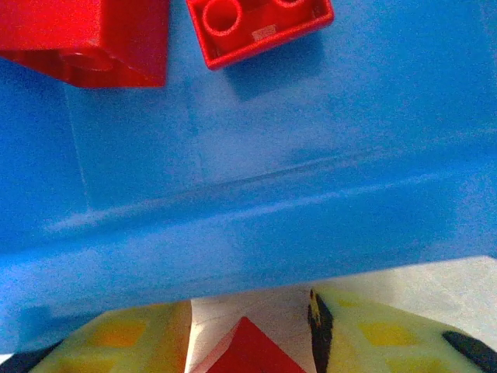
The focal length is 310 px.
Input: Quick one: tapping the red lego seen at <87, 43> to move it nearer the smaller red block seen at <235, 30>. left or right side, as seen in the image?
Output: Left.
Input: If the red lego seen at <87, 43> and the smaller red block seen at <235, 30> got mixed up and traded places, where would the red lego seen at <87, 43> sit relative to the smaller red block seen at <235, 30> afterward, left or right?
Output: Right.
